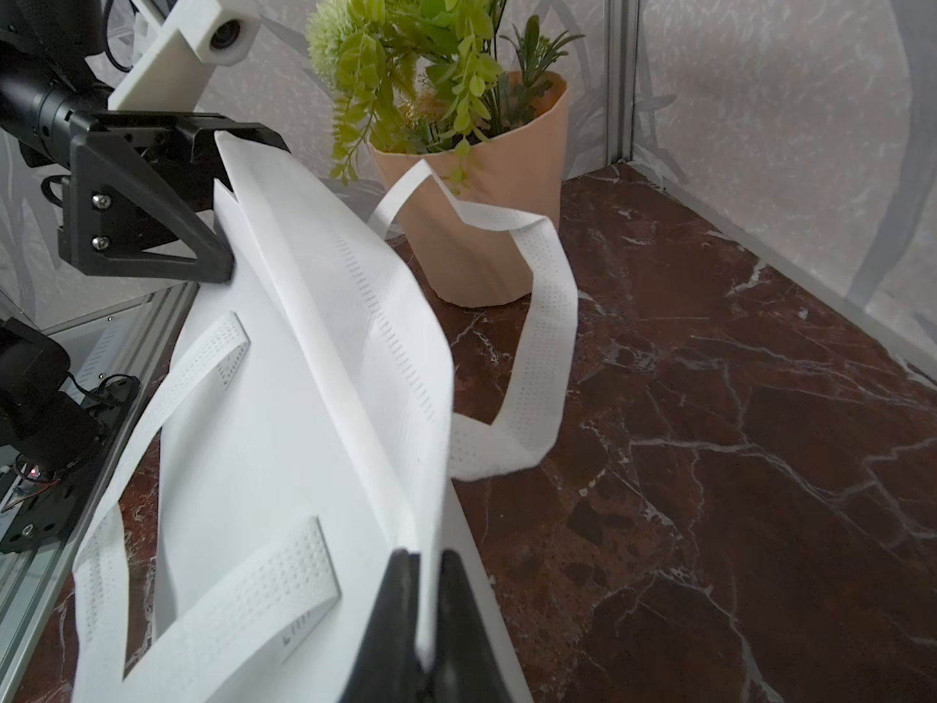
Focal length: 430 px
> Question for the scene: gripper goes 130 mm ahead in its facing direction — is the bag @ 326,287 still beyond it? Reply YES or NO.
NO
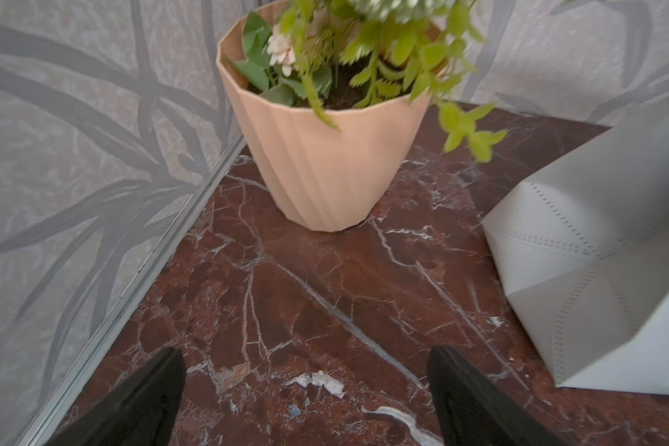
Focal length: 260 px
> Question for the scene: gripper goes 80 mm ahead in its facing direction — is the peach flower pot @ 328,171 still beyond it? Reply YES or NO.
YES
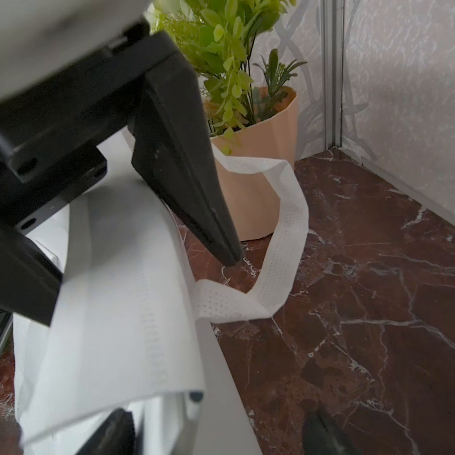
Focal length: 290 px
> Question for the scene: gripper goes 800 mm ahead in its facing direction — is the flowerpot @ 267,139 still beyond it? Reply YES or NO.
NO
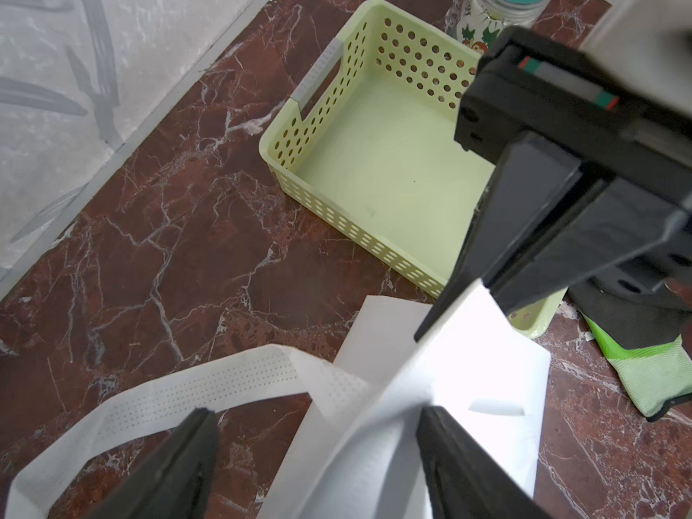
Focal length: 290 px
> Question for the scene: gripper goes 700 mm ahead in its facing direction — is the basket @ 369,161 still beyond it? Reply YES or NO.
NO
